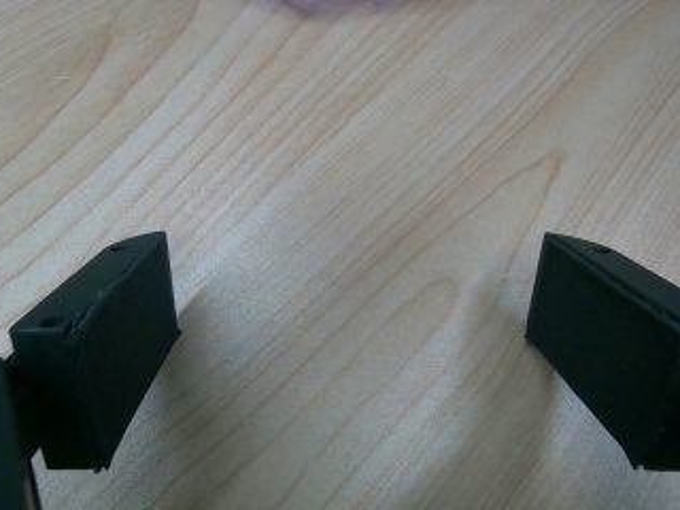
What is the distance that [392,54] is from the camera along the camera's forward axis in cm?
14.1

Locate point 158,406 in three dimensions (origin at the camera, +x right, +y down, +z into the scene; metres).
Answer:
(-0.038, 0.032, 0.093)

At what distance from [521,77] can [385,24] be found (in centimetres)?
4.5

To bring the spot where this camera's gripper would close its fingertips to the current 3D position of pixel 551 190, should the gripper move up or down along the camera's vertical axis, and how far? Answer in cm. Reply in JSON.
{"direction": "up", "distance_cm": 2.3}

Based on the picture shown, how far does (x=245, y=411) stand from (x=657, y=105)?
0.141m

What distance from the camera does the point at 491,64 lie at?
0.141 m

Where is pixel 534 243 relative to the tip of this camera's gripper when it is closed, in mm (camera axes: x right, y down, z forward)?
(43, -9, 2)

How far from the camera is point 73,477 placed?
0.085m

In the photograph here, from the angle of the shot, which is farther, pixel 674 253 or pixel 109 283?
pixel 674 253

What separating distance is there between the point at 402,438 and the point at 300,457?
2.1cm

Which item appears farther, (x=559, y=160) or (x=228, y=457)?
(x=559, y=160)

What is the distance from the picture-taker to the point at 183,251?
10.9cm

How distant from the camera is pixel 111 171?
117mm

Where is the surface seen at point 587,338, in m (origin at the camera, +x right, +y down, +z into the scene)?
(0.041, 0.014, 0.079)

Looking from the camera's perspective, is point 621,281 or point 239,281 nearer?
point 621,281

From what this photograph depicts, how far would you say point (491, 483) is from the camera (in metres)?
0.091

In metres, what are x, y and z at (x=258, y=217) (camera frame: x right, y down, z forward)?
(-0.020, -0.009, 0.114)

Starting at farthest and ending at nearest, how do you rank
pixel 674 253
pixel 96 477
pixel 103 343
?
pixel 674 253 > pixel 96 477 > pixel 103 343

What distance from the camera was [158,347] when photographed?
83 mm

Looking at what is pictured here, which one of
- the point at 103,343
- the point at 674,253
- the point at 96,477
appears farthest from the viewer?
the point at 674,253

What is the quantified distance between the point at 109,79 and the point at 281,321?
3.57 inches

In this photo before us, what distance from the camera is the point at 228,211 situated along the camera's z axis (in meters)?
0.114

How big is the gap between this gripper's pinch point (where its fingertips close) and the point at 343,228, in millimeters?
13

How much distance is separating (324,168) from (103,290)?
68 mm

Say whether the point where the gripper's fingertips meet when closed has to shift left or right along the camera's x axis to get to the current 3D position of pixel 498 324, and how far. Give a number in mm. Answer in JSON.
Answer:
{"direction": "right", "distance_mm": 31}

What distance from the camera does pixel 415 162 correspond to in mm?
123

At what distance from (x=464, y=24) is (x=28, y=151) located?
135mm
